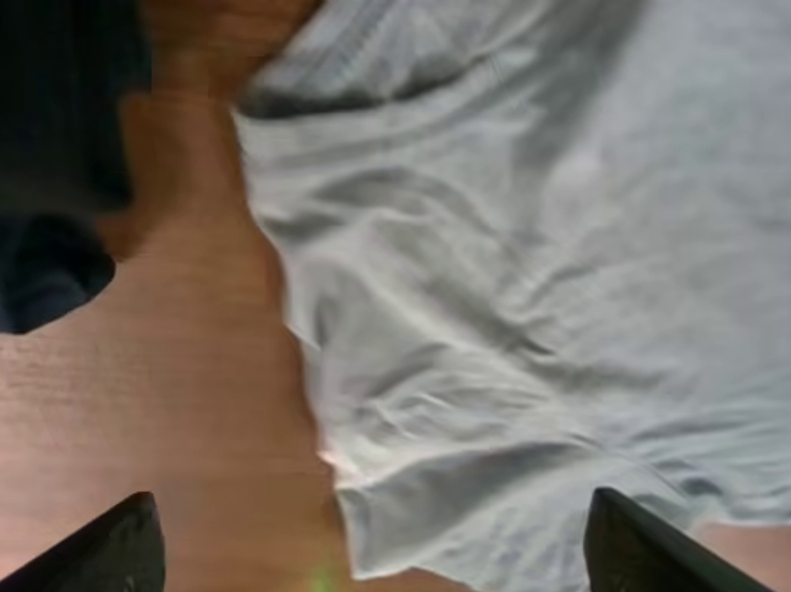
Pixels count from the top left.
- Does the end effector have to travel left to line up with the cloth at pixel (594, 194)? True or false?
- false
- Forward distance along the approach axis, fingertips to the cloth at pixel (594, 194)?
- around 14.4 cm
